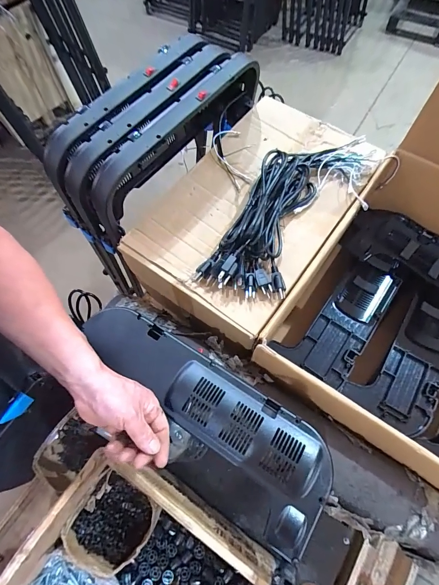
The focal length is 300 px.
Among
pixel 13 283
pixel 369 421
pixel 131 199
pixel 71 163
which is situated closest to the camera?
pixel 13 283

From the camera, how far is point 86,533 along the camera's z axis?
22.71 inches

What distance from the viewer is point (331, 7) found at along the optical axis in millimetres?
2105

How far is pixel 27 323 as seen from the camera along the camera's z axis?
1.333 feet

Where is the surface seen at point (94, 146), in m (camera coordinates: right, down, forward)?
(-0.227, -0.265, 0.553)

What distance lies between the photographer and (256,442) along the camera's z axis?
46.1cm

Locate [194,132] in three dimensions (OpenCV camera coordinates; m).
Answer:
(-0.060, -0.384, 0.729)

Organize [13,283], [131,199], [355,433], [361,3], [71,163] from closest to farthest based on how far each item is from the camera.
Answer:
1. [13,283]
2. [355,433]
3. [71,163]
4. [131,199]
5. [361,3]

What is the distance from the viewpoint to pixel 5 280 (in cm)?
40.2

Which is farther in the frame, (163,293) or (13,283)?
(163,293)

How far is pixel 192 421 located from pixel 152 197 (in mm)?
460

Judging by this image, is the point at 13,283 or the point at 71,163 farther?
the point at 71,163

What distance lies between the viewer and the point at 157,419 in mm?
448

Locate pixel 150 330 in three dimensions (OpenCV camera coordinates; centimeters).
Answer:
(-12.5, 6.9, 55.3)

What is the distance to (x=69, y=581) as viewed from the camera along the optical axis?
559 millimetres

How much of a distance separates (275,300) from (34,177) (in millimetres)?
2129

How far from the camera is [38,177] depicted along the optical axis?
2.025 metres

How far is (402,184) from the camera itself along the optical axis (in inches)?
27.76

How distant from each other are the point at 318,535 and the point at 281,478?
0.985 ft

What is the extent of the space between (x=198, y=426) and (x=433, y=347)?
0.536m

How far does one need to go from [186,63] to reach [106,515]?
931mm

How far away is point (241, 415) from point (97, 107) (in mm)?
629
